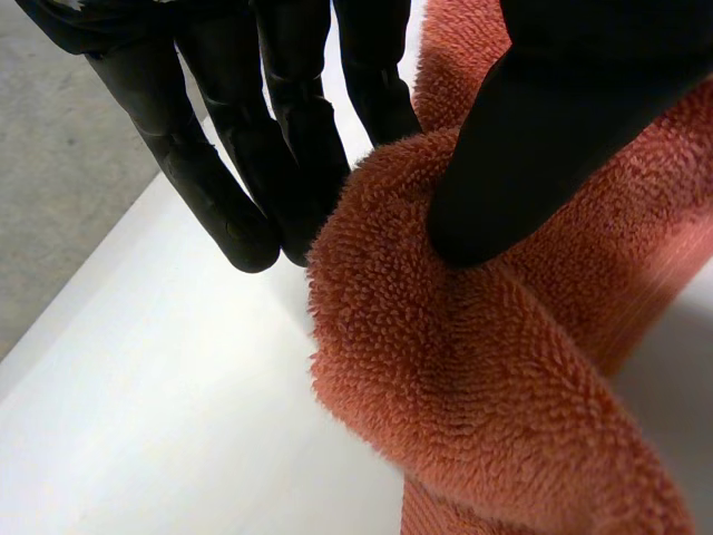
(1) How far does the surface at (9, 318) lie from the point of view of this shot?
Solution: 563 mm
(2) Depth of the surface at (95, 472) from the viewer?
Solution: 245 mm
(3) distance from camera to the surface at (245, 455)?
Solution: 177 mm
(4) How far off is the surface at (26, 148) from whoever took this picture?
Solution: 515 mm
